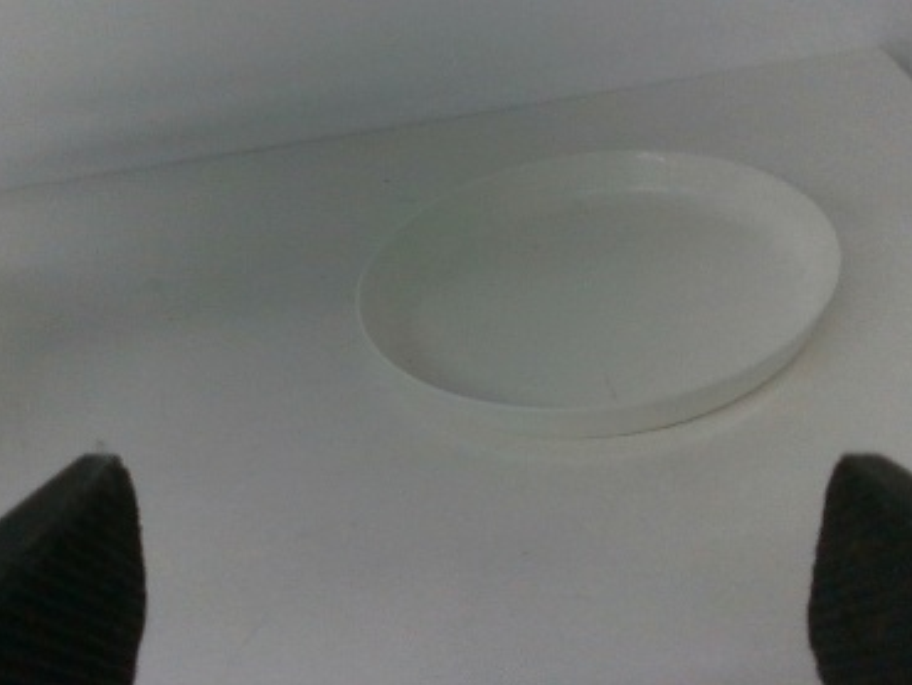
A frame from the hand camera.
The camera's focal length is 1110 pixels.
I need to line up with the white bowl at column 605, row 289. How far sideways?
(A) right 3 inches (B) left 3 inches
A
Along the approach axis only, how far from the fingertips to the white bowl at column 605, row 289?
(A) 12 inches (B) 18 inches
A
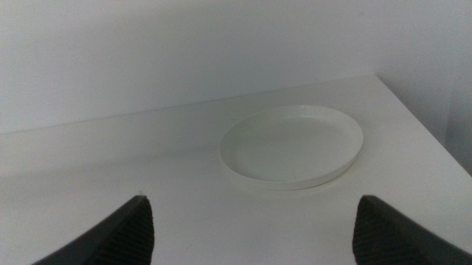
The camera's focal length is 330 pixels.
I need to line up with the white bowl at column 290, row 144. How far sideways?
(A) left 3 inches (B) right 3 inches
B
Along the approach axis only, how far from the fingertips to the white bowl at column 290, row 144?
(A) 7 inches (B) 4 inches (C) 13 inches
C
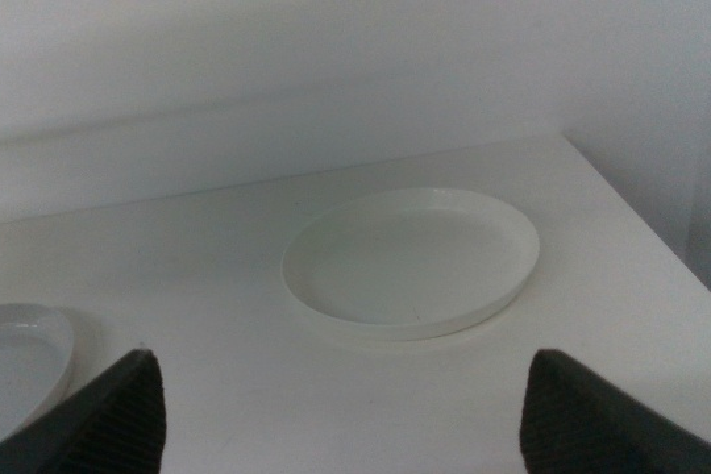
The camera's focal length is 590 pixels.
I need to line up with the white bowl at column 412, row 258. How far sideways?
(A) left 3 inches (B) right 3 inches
B
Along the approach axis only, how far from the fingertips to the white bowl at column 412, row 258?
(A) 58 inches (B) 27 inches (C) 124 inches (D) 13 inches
D
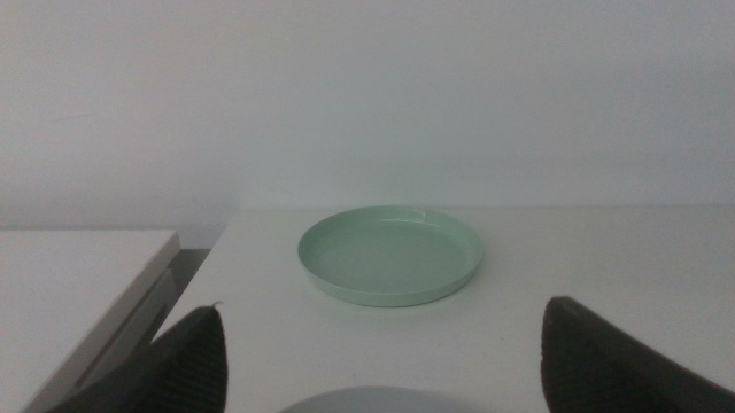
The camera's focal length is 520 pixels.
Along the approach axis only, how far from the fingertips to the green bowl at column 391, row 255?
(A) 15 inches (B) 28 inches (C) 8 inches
A
